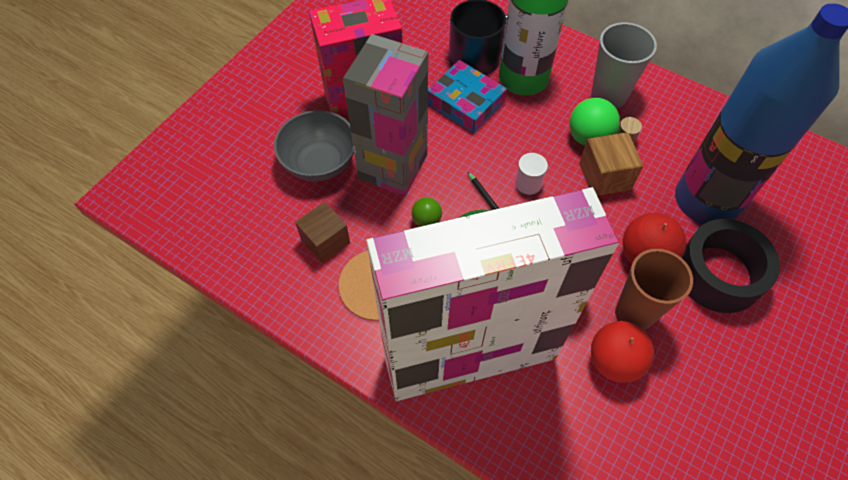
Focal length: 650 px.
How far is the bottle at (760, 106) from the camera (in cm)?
68.2
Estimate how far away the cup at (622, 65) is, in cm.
89.4
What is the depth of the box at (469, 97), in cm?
94.5
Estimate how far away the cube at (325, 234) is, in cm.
81.2
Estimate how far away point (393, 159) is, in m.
0.808
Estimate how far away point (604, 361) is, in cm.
71.1
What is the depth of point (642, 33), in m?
0.885
